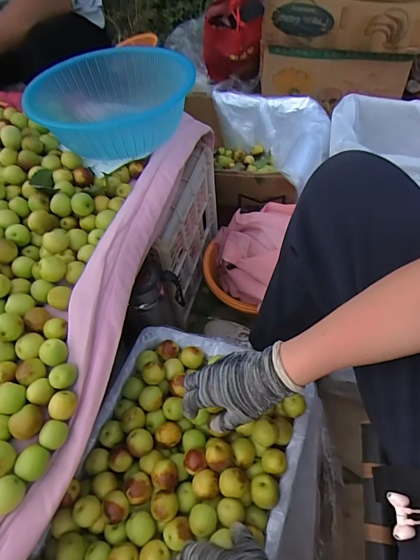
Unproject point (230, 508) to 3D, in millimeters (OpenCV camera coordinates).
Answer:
(24, 272, 432)

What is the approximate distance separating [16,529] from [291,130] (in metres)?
1.12

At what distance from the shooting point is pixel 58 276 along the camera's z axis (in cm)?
48.9

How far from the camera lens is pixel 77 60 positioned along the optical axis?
67.0cm

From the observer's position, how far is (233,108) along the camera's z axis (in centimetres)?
113.1

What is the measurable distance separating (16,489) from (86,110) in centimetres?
66.5

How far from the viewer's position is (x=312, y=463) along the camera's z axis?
0.53 meters

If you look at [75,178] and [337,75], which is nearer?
[75,178]

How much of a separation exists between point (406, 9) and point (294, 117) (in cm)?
48.4

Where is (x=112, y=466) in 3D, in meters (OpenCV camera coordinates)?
(-0.127, 0.242, 0.472)

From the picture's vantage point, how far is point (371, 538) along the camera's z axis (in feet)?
1.30

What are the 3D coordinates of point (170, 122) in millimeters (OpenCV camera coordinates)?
(-67, -266, 614)

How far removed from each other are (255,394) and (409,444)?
14.6 cm

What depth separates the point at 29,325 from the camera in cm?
46.1

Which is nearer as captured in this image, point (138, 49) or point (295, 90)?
point (138, 49)

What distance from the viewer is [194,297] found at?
2.871 feet

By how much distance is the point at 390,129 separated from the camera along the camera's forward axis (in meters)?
1.03

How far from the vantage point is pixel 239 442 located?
48.3 centimetres

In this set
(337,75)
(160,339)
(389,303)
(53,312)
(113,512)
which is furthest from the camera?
(337,75)

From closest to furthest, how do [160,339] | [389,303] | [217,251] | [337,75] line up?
[389,303] < [160,339] < [217,251] < [337,75]

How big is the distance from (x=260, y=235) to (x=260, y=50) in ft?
3.86

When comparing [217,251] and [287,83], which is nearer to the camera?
[217,251]

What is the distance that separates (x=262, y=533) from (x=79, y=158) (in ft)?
2.00
